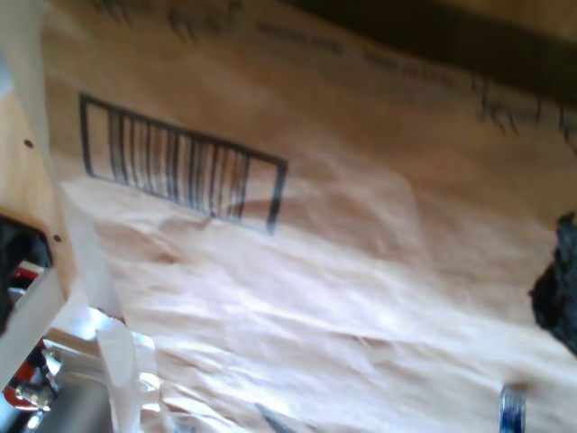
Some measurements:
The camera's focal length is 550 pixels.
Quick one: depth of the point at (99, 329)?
15.4 in
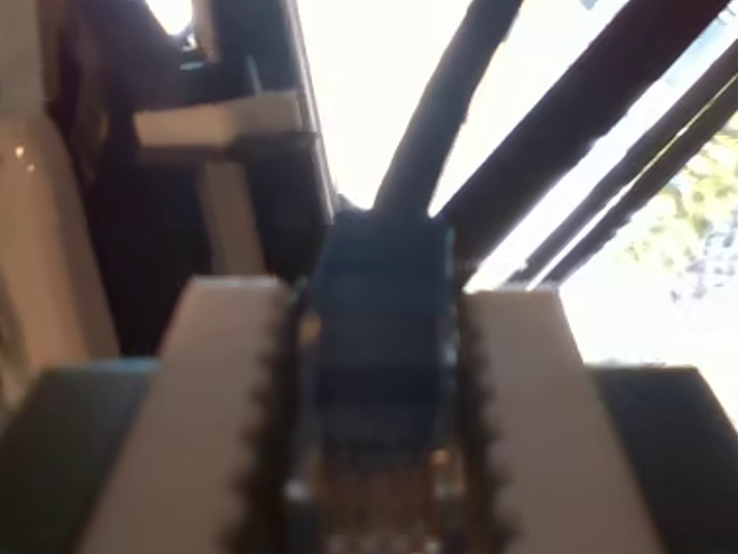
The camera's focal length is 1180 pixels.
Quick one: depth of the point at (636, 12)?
113.8 in
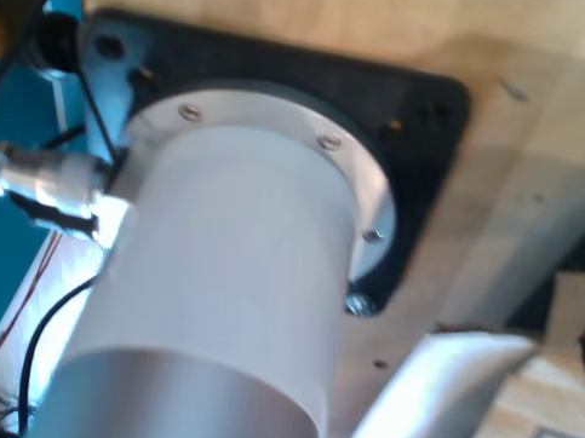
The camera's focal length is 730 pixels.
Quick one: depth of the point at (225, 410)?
7.9 in
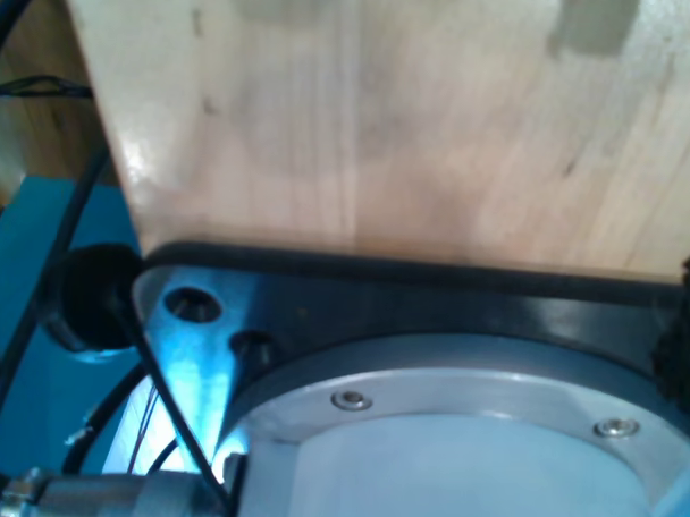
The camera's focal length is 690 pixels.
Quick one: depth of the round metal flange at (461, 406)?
5.5 in
